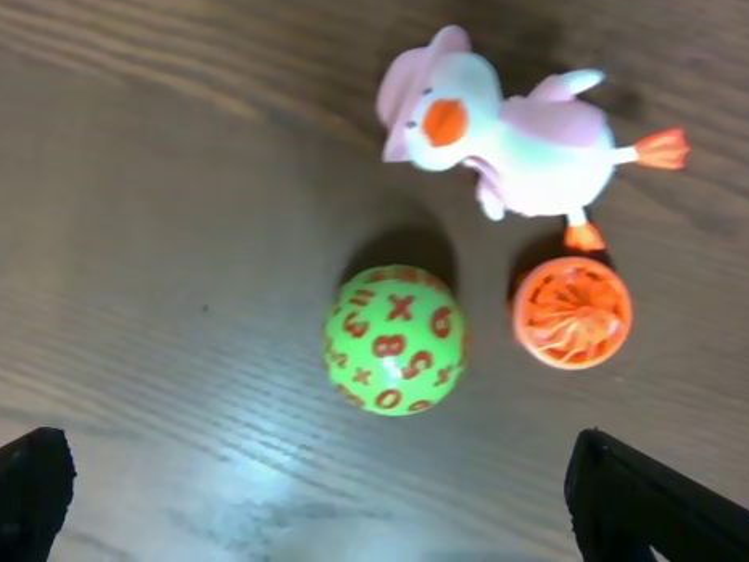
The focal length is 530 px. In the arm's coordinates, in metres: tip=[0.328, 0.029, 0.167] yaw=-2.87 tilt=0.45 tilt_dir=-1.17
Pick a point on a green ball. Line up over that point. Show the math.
Green ball: at (395, 337)
Where the gripper would land: (326, 349)
Error right in the image: about 0.027 m
Error up in the image: about 0.007 m
Image right, in the arm's axes = (cos(yaw), sin(yaw)) = (cos(-2.87), sin(-2.87)) = (-0.963, -0.268)
Image up, in the arm's axes = (-sin(yaw), cos(yaw)) = (0.268, -0.963)
Move = error right * image right + error up * image up = 0.027 * (-0.963, -0.268) + 0.007 * (0.268, -0.963) = (-0.024, -0.014) m
New position = tip + move = (0.328, 0.029) + (-0.024, -0.014) = (0.304, 0.015) m
Length of the move = sqrt((-0.024)^2 + (-0.014)^2) = 0.028 m
Lined up before the move (within 0.02 m)? 0.028 >= 0.02, so no
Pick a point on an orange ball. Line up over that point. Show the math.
Orange ball: at (571, 311)
Where the gripper would land: (326, 349)
Error right in the image: about 0.110 m
Error up in the image: about 0.015 m
Image right, in the arm's axes = (cos(yaw), sin(yaw)) = (cos(-2.87), sin(-2.87)) = (-0.963, -0.268)
Image up, in the arm's axes = (-sin(yaw), cos(yaw)) = (0.268, -0.963)
Move = error right * image right + error up * image up = 0.110 * (-0.963, -0.268) + 0.015 * (0.268, -0.963) = (-0.102, -0.044) m
New position = tip + move = (0.328, 0.029) + (-0.102, -0.044) = (0.226, -0.015) m
Length of the move = sqrt((-0.102)^2 + (-0.044)^2) = 0.111 m
Lined up before the move (within 0.02 m)? 0.111 >= 0.02, so no
